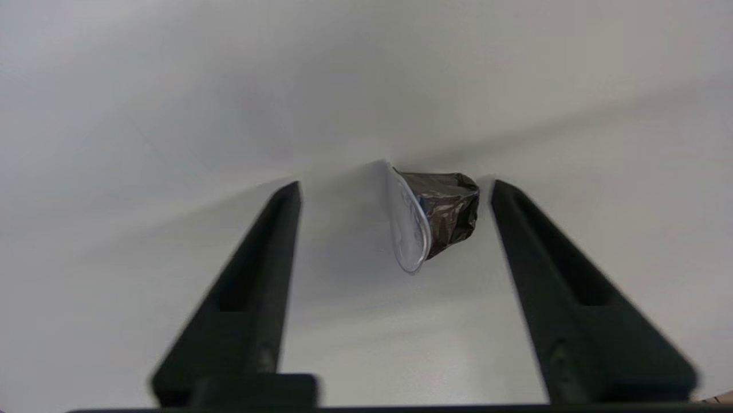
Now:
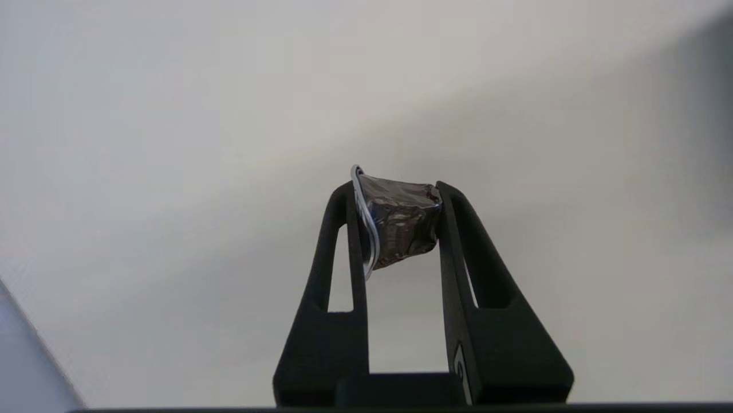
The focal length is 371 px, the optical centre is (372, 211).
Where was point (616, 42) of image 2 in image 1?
out of view
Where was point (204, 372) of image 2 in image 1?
[3, 238]
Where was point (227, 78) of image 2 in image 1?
out of view
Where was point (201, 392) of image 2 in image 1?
[14, 272]
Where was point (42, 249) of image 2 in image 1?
out of view
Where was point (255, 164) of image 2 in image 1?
out of view
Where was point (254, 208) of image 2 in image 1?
out of view
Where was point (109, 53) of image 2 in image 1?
out of view
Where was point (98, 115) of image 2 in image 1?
out of view
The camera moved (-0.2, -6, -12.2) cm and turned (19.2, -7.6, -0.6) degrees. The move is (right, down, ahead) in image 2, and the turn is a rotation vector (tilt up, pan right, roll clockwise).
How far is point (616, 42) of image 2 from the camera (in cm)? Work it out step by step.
In image 1: out of view, so can't triangulate
Estimated depth ≈ 18.2 cm
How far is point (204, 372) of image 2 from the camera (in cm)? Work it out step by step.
In image 1: (3, 238)
Lens distortion: small
With the camera's turn undone = (3, 238) rotated by (-19.2, 7.6, 0.6) degrees = (66, 357)
Disparity in x = 66 - 204 = -138 px
Pixels from centre = 66 - 372 = -306 px
Depth = (focal length · move right - pixels from centre · move ahead) / disparity = (371 · (-0.2) - (-306) · (-12.2)) / (-138) = (-74.2 - 3733.2) / (-138) = -3807.4 / (-138) = 27.6 cm
